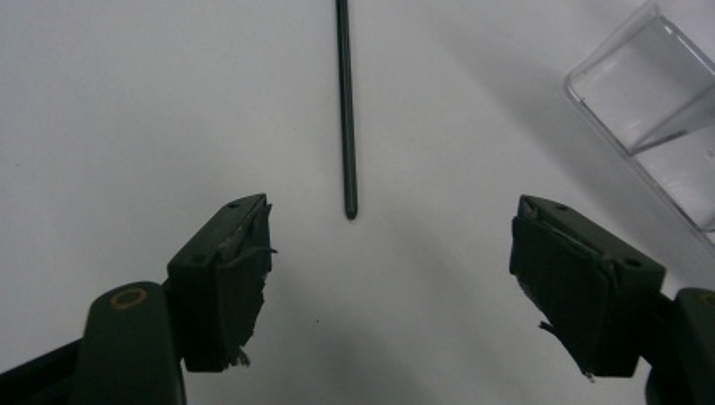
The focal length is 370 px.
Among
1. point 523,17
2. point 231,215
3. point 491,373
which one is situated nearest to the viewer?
point 231,215

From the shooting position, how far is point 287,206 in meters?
0.17

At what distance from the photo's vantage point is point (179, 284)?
2.68 inches

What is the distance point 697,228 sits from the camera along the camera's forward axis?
0.15m

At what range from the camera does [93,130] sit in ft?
0.58

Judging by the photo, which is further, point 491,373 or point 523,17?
point 523,17

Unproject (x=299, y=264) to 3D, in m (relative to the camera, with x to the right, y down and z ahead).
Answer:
(-0.025, 0.027, 0.161)

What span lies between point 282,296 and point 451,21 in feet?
0.49

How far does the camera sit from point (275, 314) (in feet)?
0.52

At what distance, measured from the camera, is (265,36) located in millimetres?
178

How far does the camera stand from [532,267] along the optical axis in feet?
0.30

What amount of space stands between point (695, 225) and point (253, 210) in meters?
0.18

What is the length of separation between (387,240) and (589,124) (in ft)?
0.34

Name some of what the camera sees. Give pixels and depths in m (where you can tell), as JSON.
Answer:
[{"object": "clear box", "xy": [653, 102]}, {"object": "thin dark rod", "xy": [344, 108], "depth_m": 0.168}]

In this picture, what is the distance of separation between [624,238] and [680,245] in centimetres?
2.2

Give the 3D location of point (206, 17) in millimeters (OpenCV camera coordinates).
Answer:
(-75, -93, 181)

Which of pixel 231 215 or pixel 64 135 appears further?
pixel 64 135

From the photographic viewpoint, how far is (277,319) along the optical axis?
158 millimetres
